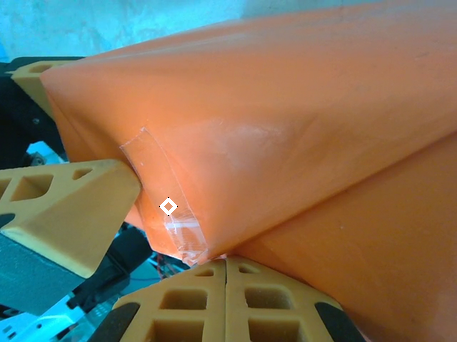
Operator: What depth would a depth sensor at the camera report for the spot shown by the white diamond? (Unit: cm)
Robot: 9.4
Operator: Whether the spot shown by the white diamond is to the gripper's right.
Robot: No.
